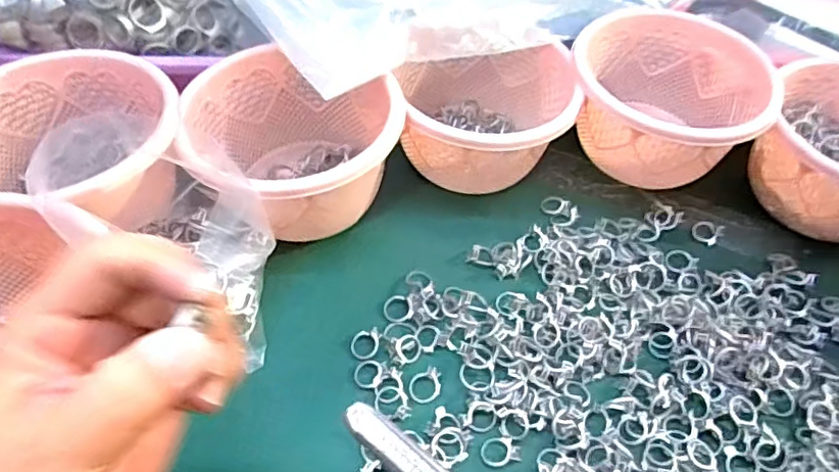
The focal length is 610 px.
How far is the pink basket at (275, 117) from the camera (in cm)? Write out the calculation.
Endpoints: (174, 137), (400, 136)
Physical size ≈ 16.0 cm
Size in the image = √((400 - 174)² + (137 - 136)²) = 226 px
Distance from the camera = focal length · physical size / size in the image = 610 · 16.0 / 226 = 43.2 cm
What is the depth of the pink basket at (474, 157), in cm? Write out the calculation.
Endpoints: (404, 97), (584, 97)
Physical size ≈ 14.0 cm
Size in the image = 584 - 404 = 180 px
Distance from the camera = focal length · physical size / size in the image = 610 · 14.0 / 180 = 47.4 cm
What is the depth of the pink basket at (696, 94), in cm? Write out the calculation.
Endpoints: (581, 87), (783, 87)
Physical size ≈ 15.8 cm
Size in the image = 783 - 581 = 202 px
Distance from the camera = focal length · physical size / size in the image = 610 · 15.8 / 202 = 47.7 cm
